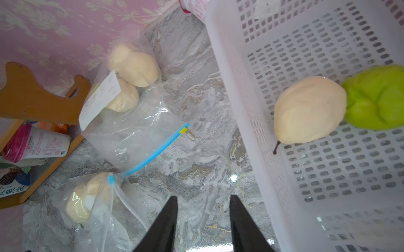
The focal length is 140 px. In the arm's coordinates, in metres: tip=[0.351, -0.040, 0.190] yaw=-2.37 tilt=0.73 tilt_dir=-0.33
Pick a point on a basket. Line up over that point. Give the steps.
Basket: pixel (236, 92)
Where the gripper would land: (240, 169)
Error right in the picture ≈ 0.013 m (as if seen from straight overhead; perspective puts the point's pixel left of the landing spot)
Error up in the picture ≈ 0.098 m
Picture right, in the arm's axes = (cos(yaw), sin(yaw)) = (cos(-2.37), sin(-2.37)) = (-0.717, -0.697)
Picture up, in the arm's axes = (-sin(yaw), cos(yaw)) = (0.697, -0.717)
Move = error right × picture right + error up × picture up = 0.013 × (-0.717, -0.697) + 0.098 × (0.697, -0.717) = (0.059, -0.079) m
Target = tip + move = (0.351, -0.040) + (0.059, -0.079) = (0.410, -0.119) m
Length of the move = √(0.059² + (-0.079)²) = 0.099 m
Lined up to begin with (within 0.02 m)? 0.099 ≥ 0.02, so no
